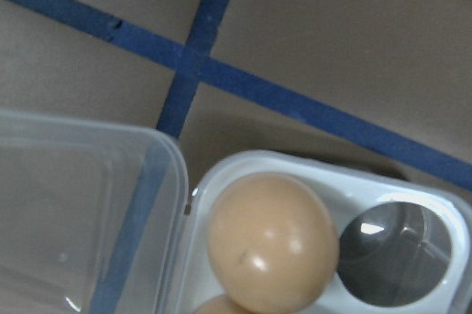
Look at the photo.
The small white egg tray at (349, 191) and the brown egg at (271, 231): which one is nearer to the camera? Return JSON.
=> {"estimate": "brown egg"}
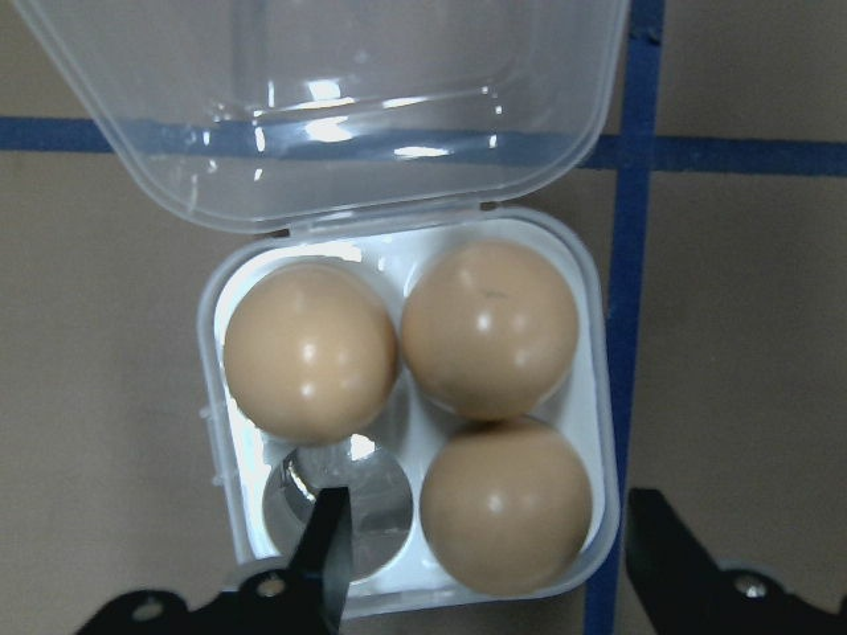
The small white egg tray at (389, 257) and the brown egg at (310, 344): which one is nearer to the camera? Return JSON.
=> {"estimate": "brown egg"}
